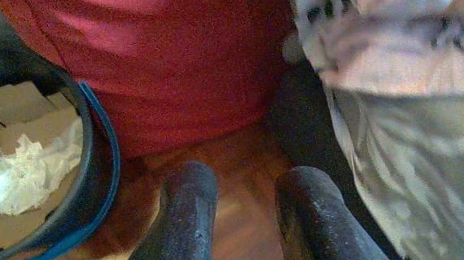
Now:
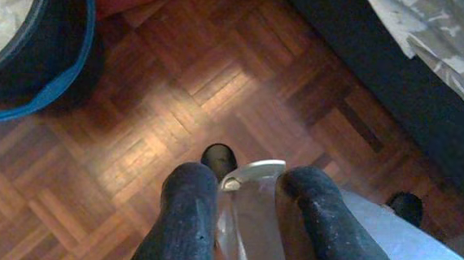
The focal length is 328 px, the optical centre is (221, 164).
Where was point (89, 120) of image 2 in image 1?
[91, 253]
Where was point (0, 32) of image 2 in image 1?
[29, 184]
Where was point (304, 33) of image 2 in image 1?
hidden
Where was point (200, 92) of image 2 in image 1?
hidden
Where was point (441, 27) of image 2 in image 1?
[431, 243]
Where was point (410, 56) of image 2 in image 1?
[403, 256]
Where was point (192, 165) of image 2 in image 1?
on the gripper
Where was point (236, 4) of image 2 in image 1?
[246, 159]
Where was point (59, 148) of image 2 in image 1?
out of view
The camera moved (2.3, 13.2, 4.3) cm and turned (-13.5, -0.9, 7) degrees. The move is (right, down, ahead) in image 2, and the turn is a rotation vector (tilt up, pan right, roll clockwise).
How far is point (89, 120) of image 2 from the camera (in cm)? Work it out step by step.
Match in image 1: (91, 253)
Lens distortion: small
With the camera's turn undone = (91, 253) rotated by (13.5, 0.9, -7) degrees = (109, 188)
Shift in y = 188 - 120 = 68 px
Pixels from centre = 188 - 164 = 24 px
Depth = (focal length · move down - pixels from centre · move ahead) / shift = (328 · 13.2 - 24 · 4.3) / 68 = (4329.6 - 103.2) / 68 = 4226.4 / 68 = 62.2 cm
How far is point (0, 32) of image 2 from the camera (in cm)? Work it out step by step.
Match in image 1: (29, 184)
Lens distortion: small
With the camera's turn undone = (29, 184) rotated by (13.5, 0.9, -7) degrees = (34, 130)
Shift in y = 130 - 32 = 98 px
Pixels from centre = 130 - 164 = -34 px
Depth = (focal length · move down - pixels from centre · move ahead) / shift = (328 · 13.2 - (-34) · 4.3) / 98 = (4329.6 - (-146.2)) / 98 = 4475.8 / 98 = 45.7 cm
